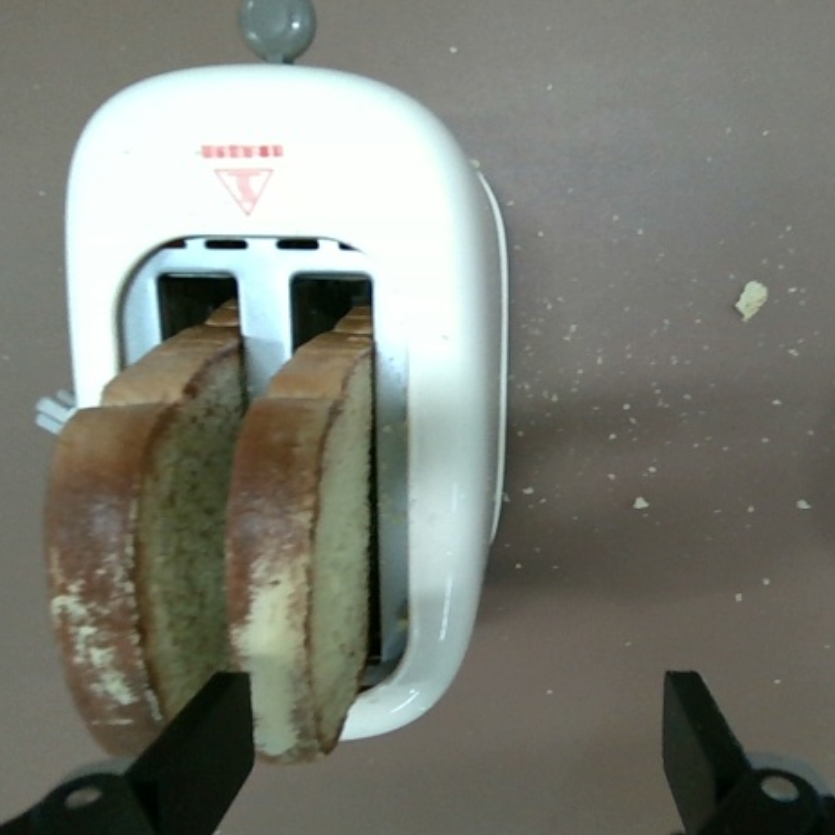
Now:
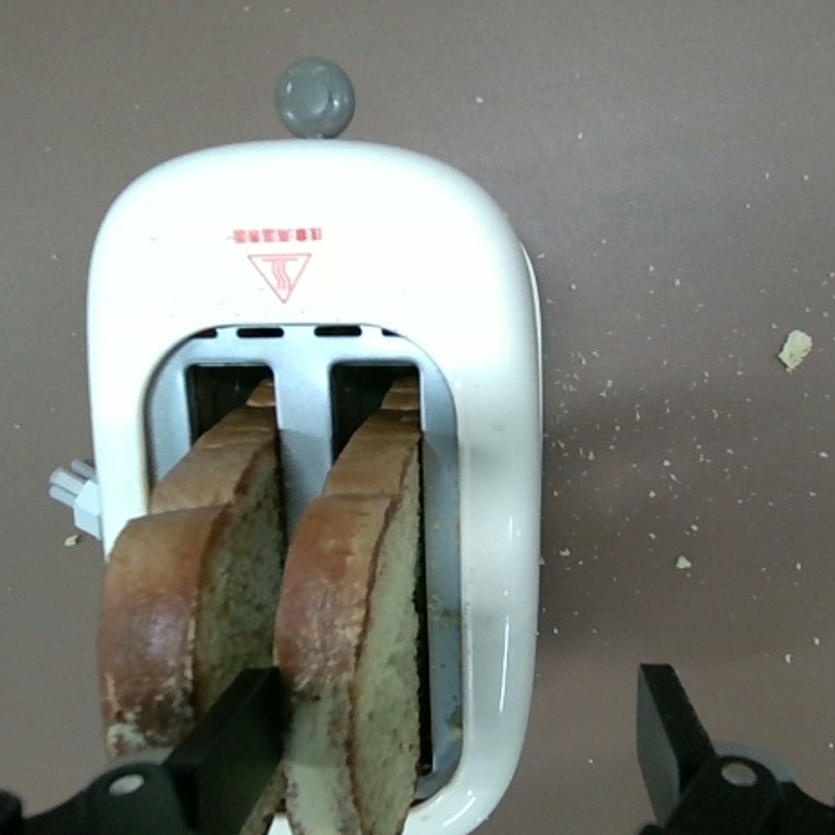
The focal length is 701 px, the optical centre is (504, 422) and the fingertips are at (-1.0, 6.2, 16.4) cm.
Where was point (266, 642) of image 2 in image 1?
[215, 545]
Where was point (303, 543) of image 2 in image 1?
[251, 436]
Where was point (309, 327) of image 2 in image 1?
[271, 239]
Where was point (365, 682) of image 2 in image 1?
[317, 565]
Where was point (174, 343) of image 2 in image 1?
[145, 251]
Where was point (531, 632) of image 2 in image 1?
[478, 534]
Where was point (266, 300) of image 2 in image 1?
[231, 212]
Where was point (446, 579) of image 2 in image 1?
[395, 480]
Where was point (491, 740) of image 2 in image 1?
[436, 632]
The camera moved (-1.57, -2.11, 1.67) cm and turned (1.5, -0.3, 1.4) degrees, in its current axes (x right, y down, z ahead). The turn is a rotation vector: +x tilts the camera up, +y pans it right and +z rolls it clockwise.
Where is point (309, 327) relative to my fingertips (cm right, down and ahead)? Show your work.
Same point in image 1: (271, 239)
Lens distortion: small
Without the rotation = (271, 239) rotated by (-1.5, 0.3, -1.4) degrees = (272, 264)
Shift in y = 264 - 327 = -63 px
Pixels from centre = 264 - 422 = -158 px
Depth = (focal length * move down - pixels from centre * move ahead) / shift = (701 * (-2.11) - (-158) * 1.67) / (-63) = (-1479.11 - (-263.86)) / (-63) = -1215.25 / (-63) = 19.3 cm
Right of the camera = (x - centre x) * depth / focal length = (309 - 504) * 19.3 / 701 = -5.4 cm
Down from the camera = (y - centre y) * depth / focal length = (327 - 422) * 19.3 / 701 = -2.6 cm
From the fingertips = (right, down, depth) - fingertips = (-5.4, -2.6, 19.3) - (-1.0, 6.2, 16.4) = (-4.4, -8.8, 2.9) cm
Between the fingers? no
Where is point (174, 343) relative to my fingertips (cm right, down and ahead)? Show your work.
Same point in image 1: (145, 251)
Lens distortion: small
Without the rotation = (145, 251) rotated by (-1.5, 0.3, -1.4) degrees = (148, 279)
Shift in y = 279 - 343 = -64 px
Pixels from centre = 279 - 422 = -143 px
Depth = (focal length * move down - pixels from centre * move ahead) / shift = (701 * (-2.11) - (-143) * 1.67) / (-64) = (-1479.11 - (-238.81)) / (-64) = -1240.3 / (-64) = 19.4 cm
Right of the camera = (x - centre x) * depth / focal length = (174 - 504) * 19.4 / 701 = -9.1 cm
Down from the camera = (y - centre y) * depth / focal length = (343 - 422) * 19.4 / 701 = -2.2 cm
From the fingertips = (right, down, depth) - fingertips = (-9.1, -2.2, 19.4) - (-1.0, 6.2, 16.4) = (-8.1, -8.4, 3.0) cm
Between the fingers? no
